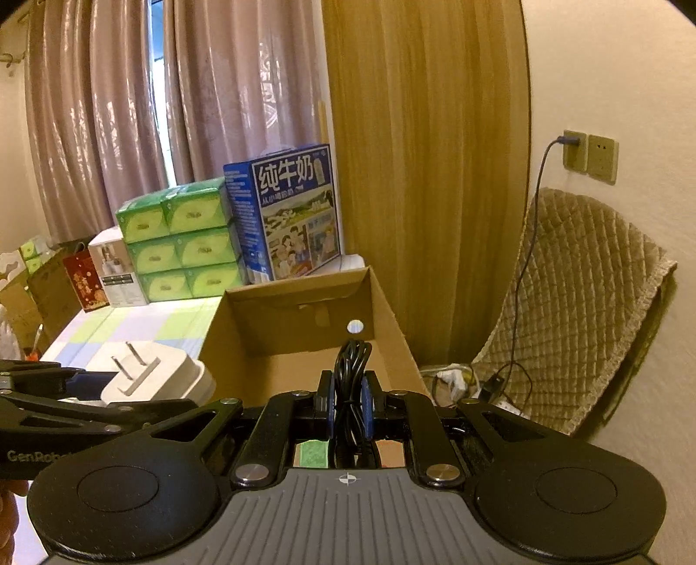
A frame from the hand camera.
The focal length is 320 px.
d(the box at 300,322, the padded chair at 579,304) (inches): 20.3
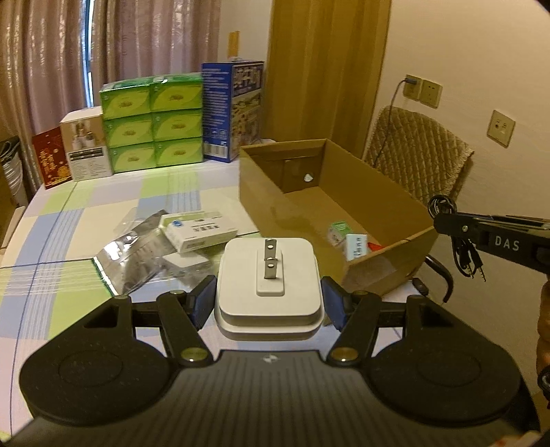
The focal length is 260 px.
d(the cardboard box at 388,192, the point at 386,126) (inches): 22.0
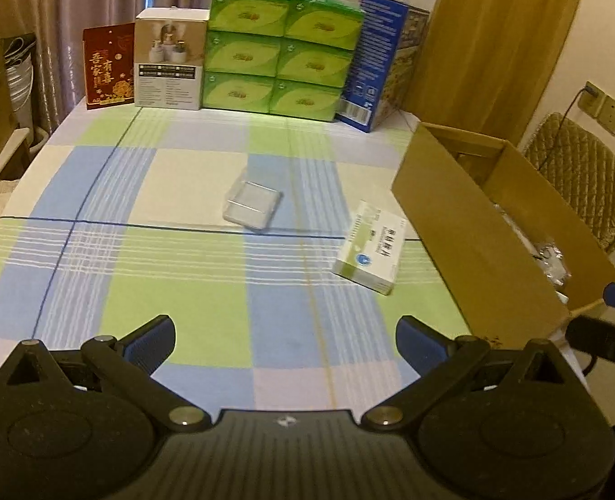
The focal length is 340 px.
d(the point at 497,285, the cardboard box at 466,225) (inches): 3.2
